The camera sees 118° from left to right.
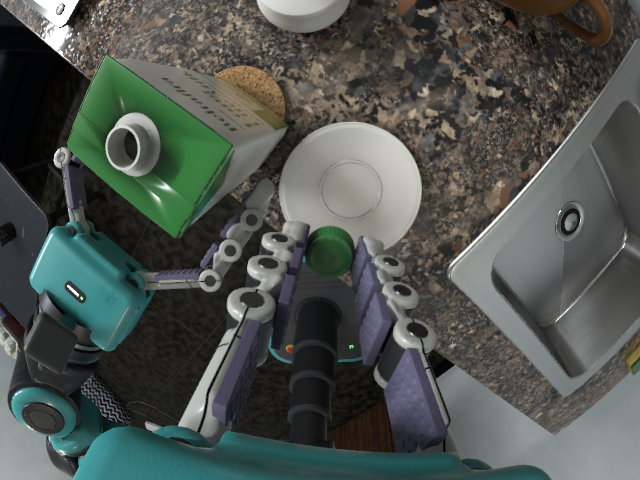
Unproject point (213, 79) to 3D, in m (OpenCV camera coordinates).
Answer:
(-0.091, -0.137, 0.229)

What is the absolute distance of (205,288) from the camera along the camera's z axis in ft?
0.624

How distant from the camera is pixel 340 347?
128.7cm

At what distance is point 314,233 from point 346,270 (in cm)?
2.6

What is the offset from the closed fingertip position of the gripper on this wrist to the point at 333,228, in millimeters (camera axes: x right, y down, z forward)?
(2, -18, 12)

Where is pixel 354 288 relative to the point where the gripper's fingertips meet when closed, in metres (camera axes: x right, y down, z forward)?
(0.012, 0.012, 0.001)

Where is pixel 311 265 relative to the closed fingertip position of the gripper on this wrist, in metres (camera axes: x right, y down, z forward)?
(-0.009, 0.001, 0.012)

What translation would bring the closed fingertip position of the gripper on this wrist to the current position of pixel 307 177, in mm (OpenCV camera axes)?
(-18, -78, 171)

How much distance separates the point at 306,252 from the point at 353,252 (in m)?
0.024

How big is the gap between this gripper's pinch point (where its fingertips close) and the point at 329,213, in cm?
19.5

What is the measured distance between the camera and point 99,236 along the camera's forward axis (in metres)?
0.187

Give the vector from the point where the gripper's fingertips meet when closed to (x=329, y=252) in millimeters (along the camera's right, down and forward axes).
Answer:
(0, -6, 9)

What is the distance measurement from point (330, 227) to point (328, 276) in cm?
2.6

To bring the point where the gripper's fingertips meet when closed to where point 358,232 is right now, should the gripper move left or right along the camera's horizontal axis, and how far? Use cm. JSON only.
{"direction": "right", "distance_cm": 3.8}

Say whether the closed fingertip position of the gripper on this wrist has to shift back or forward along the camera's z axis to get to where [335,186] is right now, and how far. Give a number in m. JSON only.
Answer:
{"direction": "forward", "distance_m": 0.179}

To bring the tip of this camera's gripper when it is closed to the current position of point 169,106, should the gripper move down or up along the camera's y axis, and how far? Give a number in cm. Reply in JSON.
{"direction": "up", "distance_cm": 7.3}

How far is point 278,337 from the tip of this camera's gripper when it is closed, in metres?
0.055

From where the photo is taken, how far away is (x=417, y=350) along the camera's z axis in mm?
87

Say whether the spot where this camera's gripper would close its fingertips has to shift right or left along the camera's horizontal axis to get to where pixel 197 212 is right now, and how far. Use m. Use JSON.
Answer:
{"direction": "left", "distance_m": 0.067}

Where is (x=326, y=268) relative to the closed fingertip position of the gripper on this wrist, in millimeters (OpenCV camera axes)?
(-2, 3, 12)
